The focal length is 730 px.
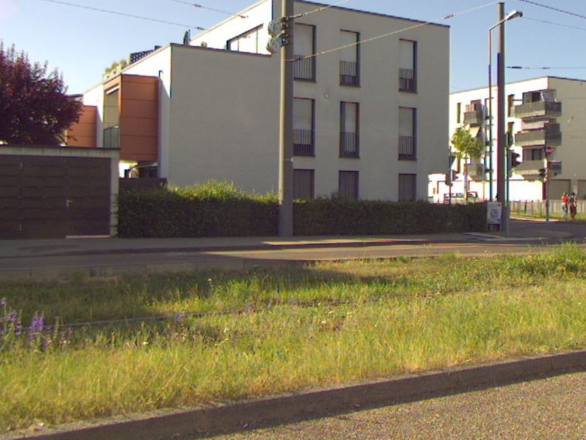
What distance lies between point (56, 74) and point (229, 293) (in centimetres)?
2080

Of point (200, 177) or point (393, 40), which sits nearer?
point (200, 177)

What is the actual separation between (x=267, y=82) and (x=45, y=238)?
12.1 m

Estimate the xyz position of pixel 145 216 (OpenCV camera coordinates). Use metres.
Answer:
(-4.49, -0.10, 22.42)

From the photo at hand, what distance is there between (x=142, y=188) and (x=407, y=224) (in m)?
10.5

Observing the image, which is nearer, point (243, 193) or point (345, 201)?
point (243, 193)

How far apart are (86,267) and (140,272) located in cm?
98

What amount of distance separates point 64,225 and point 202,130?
24.9ft

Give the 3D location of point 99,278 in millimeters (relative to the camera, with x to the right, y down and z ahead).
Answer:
(-3001, 854, 11432)

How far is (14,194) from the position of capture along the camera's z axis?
818 inches

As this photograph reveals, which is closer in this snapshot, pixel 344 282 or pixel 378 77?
pixel 344 282

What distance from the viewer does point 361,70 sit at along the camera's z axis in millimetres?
31227

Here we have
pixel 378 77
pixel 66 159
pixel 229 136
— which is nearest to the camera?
pixel 66 159

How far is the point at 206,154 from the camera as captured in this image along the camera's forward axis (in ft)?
90.4

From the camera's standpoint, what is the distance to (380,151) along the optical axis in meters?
31.9

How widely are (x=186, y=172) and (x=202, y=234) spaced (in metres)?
5.73

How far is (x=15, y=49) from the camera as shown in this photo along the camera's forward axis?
2950cm

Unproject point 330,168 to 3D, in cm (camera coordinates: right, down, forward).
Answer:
(158, -208, 3054)

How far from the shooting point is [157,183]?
75.7 feet

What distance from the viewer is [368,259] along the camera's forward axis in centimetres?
1538

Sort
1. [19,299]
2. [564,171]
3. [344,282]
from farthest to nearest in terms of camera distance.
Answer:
1. [564,171]
2. [344,282]
3. [19,299]

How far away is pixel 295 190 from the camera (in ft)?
97.8

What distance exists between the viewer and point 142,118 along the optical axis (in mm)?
27440
